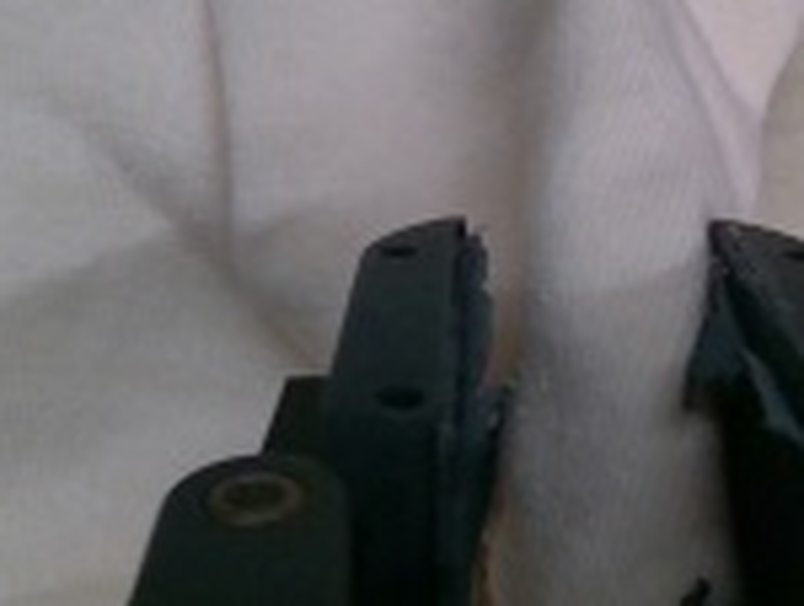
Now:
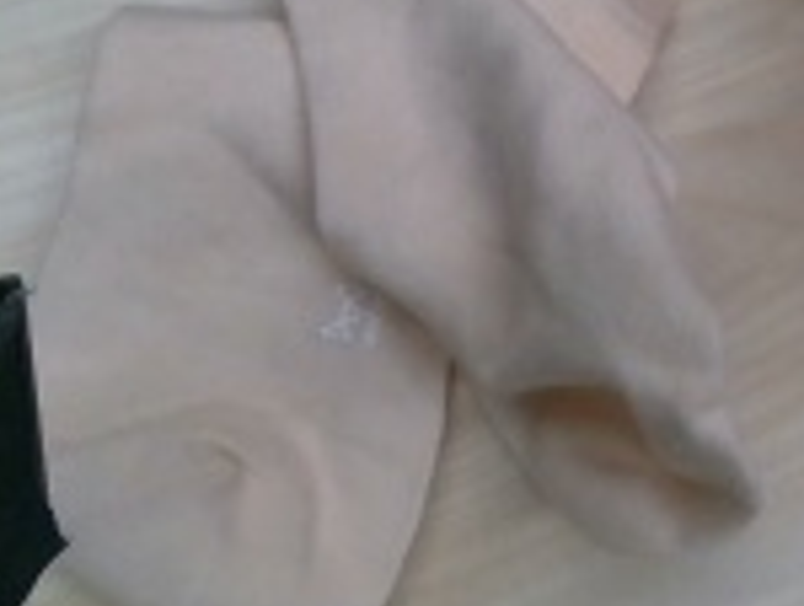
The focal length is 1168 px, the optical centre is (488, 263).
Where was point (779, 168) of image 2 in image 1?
out of view
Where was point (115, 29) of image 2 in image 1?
out of view
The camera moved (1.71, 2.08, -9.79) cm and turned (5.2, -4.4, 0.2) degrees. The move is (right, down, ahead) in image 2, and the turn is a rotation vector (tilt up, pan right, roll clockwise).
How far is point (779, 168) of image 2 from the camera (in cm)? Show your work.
Match in image 1: out of view, so can't triangulate
Estimated depth ~ 24.9 cm
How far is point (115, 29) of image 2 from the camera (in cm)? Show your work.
Match in image 1: out of view, so can't triangulate
Estimated depth ~ 23.7 cm
